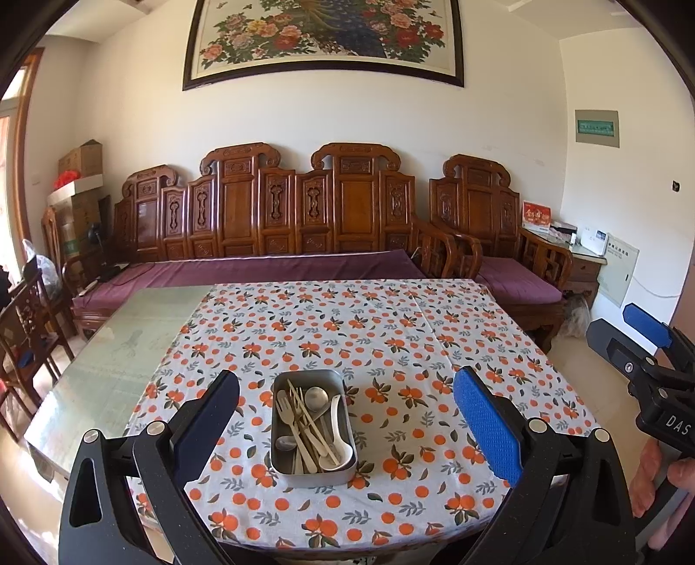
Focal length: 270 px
<question>The fork near (284, 407) is how far from the white ceramic spoon near (340, 450)?</question>
<answer>Roughly 13.0 cm.</answer>
<question>Depth to the fork near (284, 407), please.</question>
<answer>Looks like 44.1 cm.</answer>
<question>How far is the white ceramic spoon near (340, 450) from where the picture was taken?</question>
<answer>I'd say 37.4 cm.</answer>
<question>Which of these two is further from the camera: the grey metal tin near (344, 471), the carved wooden sofa near (277, 226)?</question>
<answer>Farther: the carved wooden sofa</answer>
<question>closer to camera: the orange-patterned cloth near (390, 338) or the spot at pixel (156, 124)?</question>
<answer>The orange-patterned cloth near (390, 338) is in front.</answer>
<question>Seen from the camera, which is farther off, the spot at pixel (501, 108) or the spot at pixel (313, 387)?</question>
<answer>Farther: the spot at pixel (501, 108)</answer>
